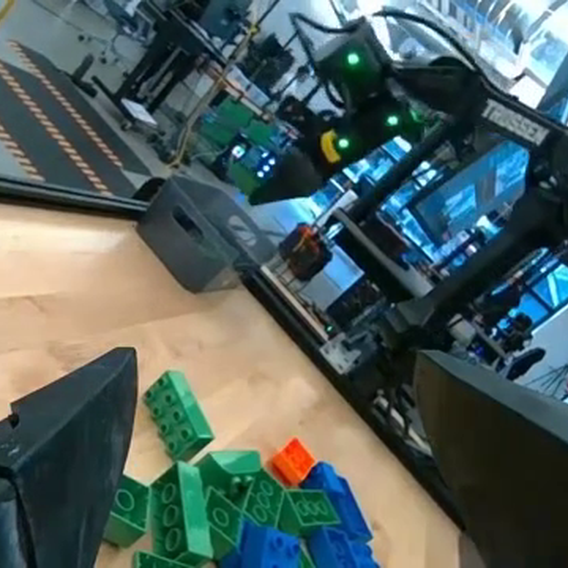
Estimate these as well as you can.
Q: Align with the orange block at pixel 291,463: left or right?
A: Right.
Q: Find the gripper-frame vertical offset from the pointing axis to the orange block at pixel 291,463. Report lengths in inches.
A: 10.1 inches down.
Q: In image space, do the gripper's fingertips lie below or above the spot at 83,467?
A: Above.
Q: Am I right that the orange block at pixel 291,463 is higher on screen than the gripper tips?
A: No.
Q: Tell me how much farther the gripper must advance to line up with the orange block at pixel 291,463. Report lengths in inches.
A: 11.5 inches.
